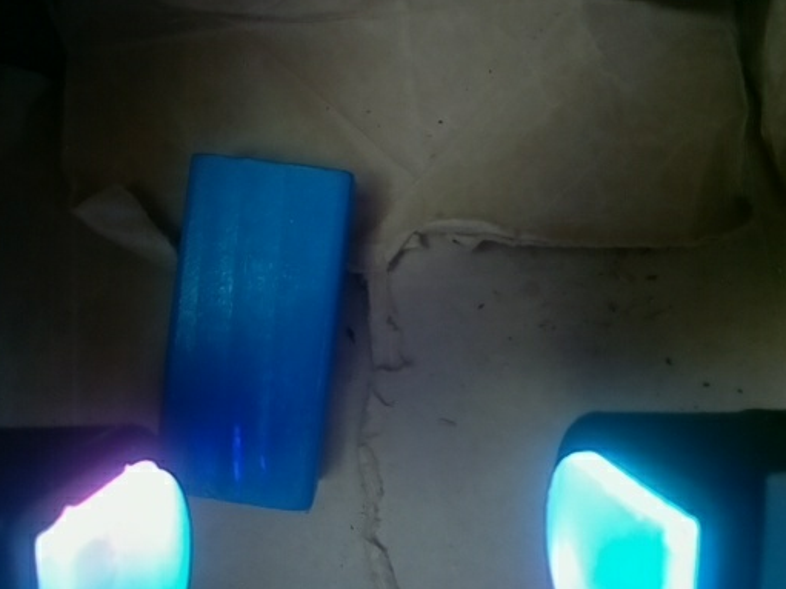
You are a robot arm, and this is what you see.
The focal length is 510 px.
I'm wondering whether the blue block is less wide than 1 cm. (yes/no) no
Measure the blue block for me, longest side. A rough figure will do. close to 6 cm
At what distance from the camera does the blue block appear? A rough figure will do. About 10 cm.
